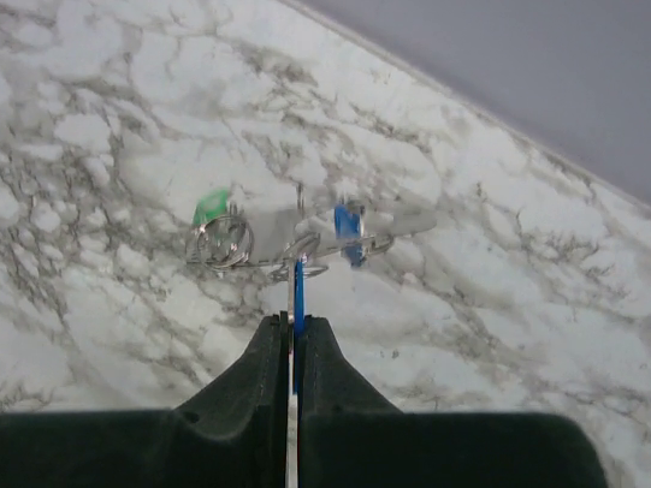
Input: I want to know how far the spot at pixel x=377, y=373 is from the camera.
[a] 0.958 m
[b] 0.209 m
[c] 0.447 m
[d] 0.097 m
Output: c
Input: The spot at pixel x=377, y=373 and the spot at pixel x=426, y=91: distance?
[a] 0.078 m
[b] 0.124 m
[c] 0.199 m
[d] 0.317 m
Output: d
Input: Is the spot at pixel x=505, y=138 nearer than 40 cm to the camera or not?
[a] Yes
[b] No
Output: b
